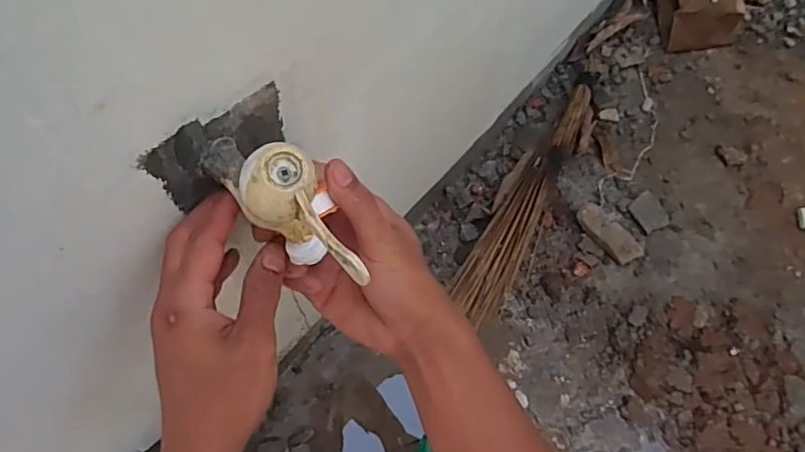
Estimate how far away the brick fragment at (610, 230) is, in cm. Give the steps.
Edges: (582, 205), (638, 260)
True span ~ 12.0 cm
Span in pixels = sqrt((638 - 582)**2 + (260 - 205)**2) = 78 px
Focal length ~ 580 px
Depth = focal length * true span / span in pixels = 580 * 12.0 / 78 = 89.2 cm
